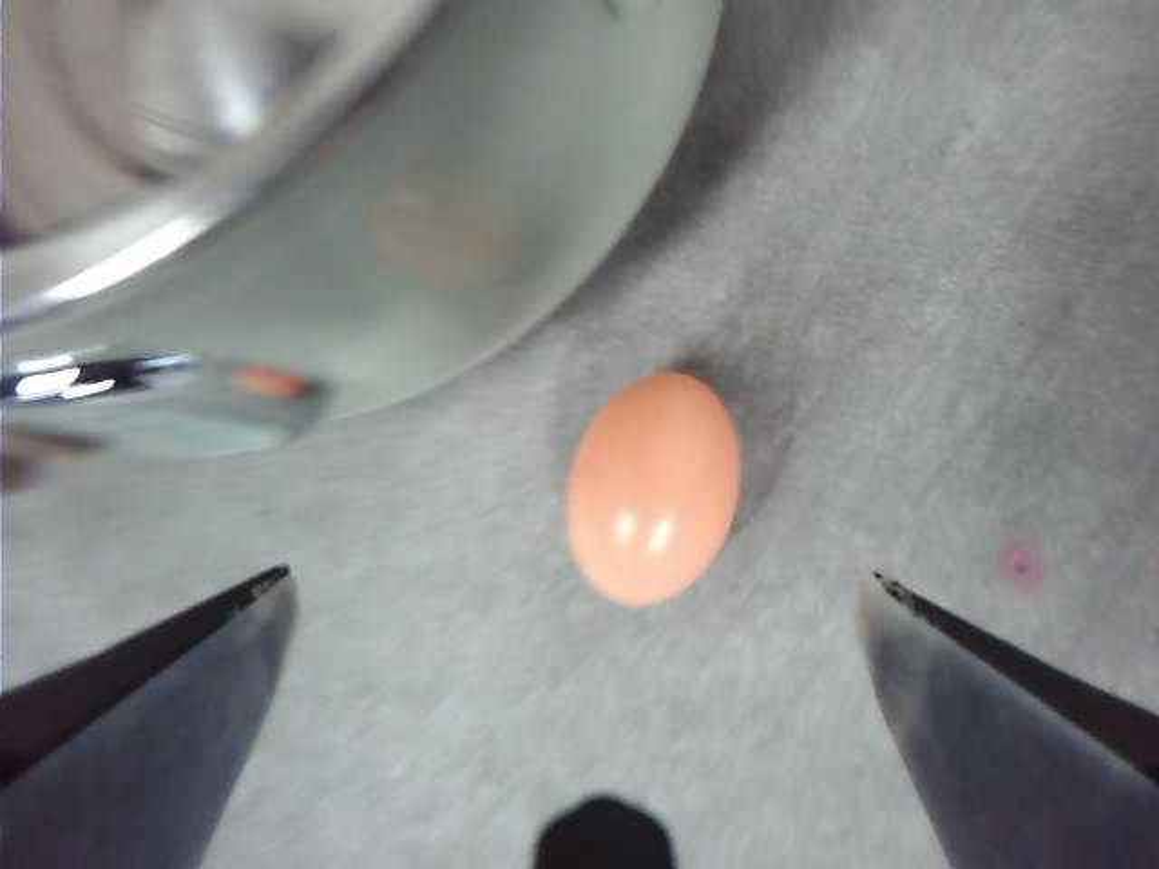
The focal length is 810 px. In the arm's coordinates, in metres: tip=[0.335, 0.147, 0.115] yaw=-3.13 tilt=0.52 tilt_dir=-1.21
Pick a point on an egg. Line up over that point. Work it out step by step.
Egg: at (654, 487)
Going straight down, the gripper lands at: (643, 568)
Offset right in the picture ~ 0.003 m
Offset up in the picture ~ 0.020 m
Picture right, in the arm's axes = (cos(yaw), sin(yaw)) = (cos(-3.13), sin(-3.13)) = (-1.000, -0.012)
Picture up, in the arm's axes = (-sin(yaw), cos(yaw)) = (0.012, -1.000)
Move = offset right * picture right + offset up * picture up = 0.003 * (-1.000, -0.012) + 0.020 * (0.012, -1.000) = (-0.003, -0.020) m
Goal = tip + move = (0.335, 0.147) + (-0.003, -0.020) = (0.332, 0.127) m
Length of the move = sqrt((-0.003)**2 + (-0.020)**2) = 0.02022 m
Lined up before moving (within 0.02 m)? 0.02022 >= 0.02, so no
